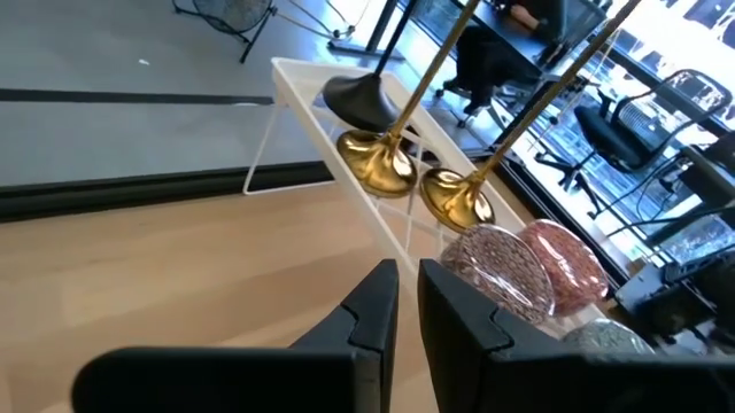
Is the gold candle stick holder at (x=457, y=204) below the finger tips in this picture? No.
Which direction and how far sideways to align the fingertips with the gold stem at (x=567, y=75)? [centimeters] Best guess: 10.8 centimeters to the right.
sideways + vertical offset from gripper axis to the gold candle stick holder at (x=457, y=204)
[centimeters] It's 5.3 centimeters to the right and 3.4 centimeters down in the gripper's frame.
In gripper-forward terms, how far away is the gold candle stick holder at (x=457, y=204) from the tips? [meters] 0.161 meters more.
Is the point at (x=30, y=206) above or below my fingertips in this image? The point at (x=30, y=206) appears above the fingertips in the image.
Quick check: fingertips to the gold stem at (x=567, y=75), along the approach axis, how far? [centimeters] 14.1 centimeters in the pointing direction.
